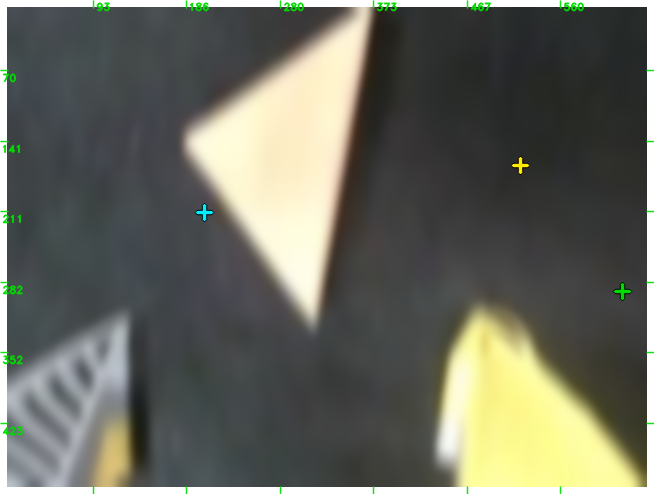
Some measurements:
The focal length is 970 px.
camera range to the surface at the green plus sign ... 15.2 cm
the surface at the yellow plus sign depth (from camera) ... 14.9 cm
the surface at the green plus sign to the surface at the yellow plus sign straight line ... 2.4 cm
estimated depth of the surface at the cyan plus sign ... 15.1 cm
